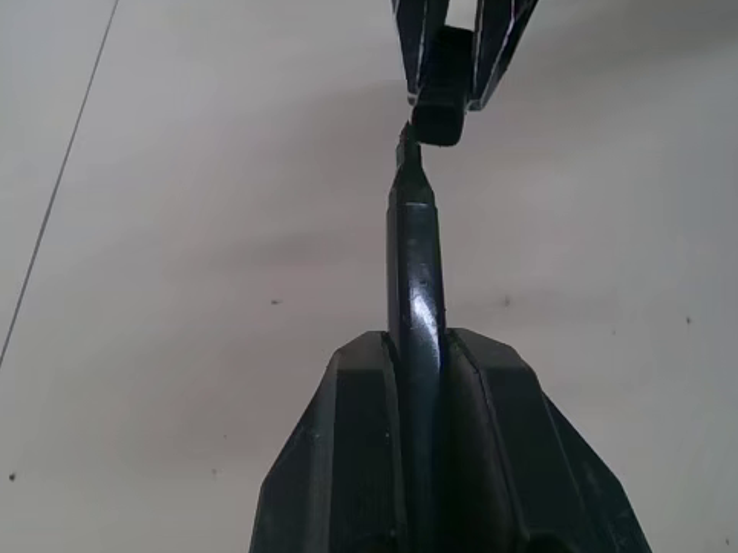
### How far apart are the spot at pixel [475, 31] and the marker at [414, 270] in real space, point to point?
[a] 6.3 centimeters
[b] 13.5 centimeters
[a]

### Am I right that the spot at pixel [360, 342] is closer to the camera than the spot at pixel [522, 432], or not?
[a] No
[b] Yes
[a]

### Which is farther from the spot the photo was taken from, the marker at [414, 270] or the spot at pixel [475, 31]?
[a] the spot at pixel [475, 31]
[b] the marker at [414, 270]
[a]

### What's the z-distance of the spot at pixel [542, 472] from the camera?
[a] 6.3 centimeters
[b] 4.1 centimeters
[a]

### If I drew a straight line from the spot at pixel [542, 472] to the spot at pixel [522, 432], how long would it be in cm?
0.5 centimeters

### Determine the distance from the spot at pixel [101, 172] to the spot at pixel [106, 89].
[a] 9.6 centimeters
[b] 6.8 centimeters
[b]

